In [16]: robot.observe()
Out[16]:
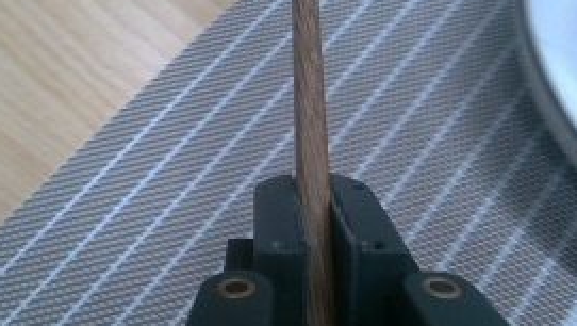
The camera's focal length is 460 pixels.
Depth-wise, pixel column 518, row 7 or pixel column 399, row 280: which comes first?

pixel column 399, row 280

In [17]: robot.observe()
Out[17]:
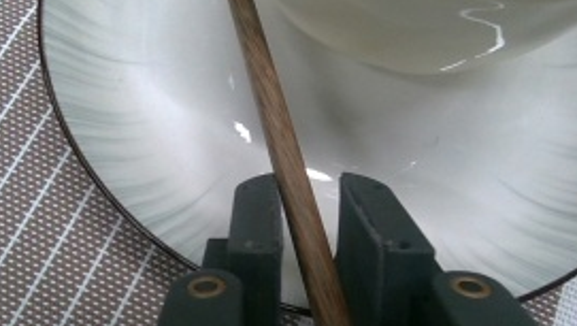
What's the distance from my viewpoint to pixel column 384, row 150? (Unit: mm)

141 mm

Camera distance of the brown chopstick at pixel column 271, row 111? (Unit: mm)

100 mm

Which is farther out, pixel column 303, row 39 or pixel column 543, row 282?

pixel column 303, row 39

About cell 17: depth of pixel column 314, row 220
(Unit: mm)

92 mm

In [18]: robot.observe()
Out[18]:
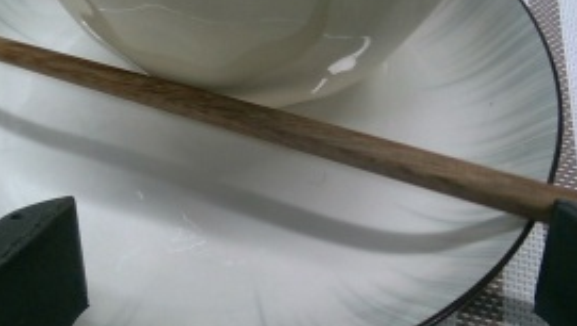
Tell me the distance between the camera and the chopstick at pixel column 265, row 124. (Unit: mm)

102 mm

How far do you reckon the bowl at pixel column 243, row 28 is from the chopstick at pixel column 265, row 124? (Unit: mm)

22 mm

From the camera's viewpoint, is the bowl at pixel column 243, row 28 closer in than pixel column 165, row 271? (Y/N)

Y

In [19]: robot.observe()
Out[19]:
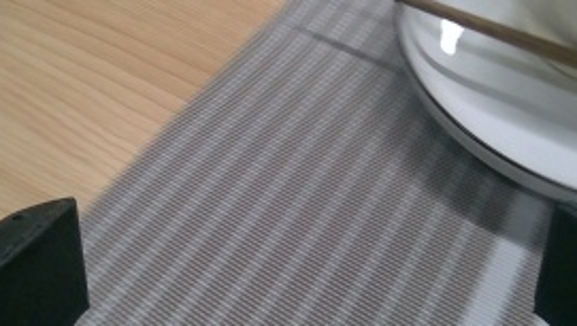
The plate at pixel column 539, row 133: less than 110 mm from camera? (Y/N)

N

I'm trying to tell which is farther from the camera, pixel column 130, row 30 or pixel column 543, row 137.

pixel column 130, row 30

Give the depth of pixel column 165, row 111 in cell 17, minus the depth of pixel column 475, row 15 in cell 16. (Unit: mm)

-40 mm

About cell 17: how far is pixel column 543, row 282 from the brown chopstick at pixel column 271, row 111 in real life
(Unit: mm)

74 mm

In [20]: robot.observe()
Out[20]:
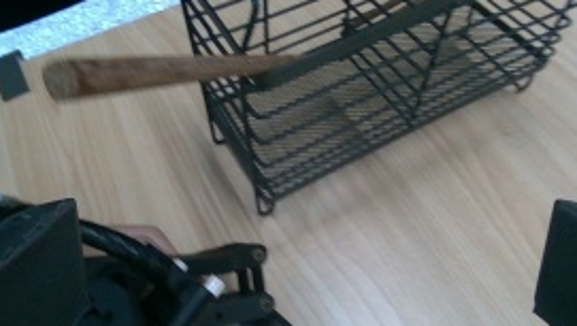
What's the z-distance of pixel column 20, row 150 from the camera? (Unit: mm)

311 mm

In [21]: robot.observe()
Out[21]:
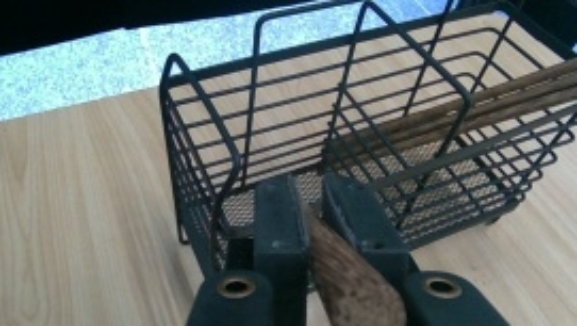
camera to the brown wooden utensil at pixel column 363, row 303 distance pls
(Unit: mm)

69 mm

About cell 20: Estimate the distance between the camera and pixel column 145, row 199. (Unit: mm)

288 mm

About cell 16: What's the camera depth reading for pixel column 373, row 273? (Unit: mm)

76 mm

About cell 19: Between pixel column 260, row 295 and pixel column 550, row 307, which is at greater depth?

pixel column 260, row 295

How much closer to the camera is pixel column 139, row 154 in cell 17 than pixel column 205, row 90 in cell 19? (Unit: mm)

111 mm

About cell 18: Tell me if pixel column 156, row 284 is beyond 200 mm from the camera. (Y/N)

N

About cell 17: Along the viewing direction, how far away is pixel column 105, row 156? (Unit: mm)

114 mm

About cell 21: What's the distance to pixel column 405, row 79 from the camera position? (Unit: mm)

427 mm

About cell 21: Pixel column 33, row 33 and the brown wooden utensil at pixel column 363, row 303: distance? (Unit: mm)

1197 mm

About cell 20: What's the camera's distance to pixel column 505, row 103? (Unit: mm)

325 mm

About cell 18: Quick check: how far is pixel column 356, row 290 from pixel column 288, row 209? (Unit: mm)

29 mm

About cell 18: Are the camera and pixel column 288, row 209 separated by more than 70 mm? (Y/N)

Y

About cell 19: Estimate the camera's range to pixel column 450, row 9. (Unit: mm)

210 mm

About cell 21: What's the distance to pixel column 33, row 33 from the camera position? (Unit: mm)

1053 mm

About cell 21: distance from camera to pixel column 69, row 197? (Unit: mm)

309 mm

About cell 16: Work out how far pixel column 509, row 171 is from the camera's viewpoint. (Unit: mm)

157 mm

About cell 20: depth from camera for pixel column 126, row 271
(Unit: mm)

150 mm

